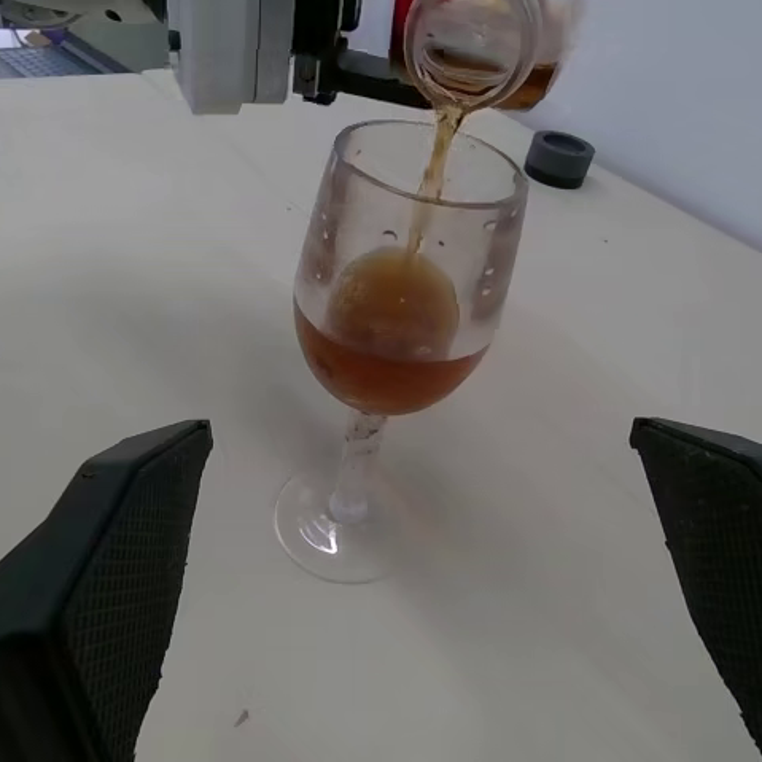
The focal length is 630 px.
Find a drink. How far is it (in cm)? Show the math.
Pixel: (384, 341)
Opposite edges: (315, 374), (456, 299)
Span in the image = √((456 - 315)² + (374 - 299)²) = 160 px
Actual span ≈ 5.5 cm
Depth = focal length · actual span / span in the image = 630 · 5.5 / 160 = 21.7 cm
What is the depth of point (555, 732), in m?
0.244
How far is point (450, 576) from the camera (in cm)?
28.9
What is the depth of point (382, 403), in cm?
21.8
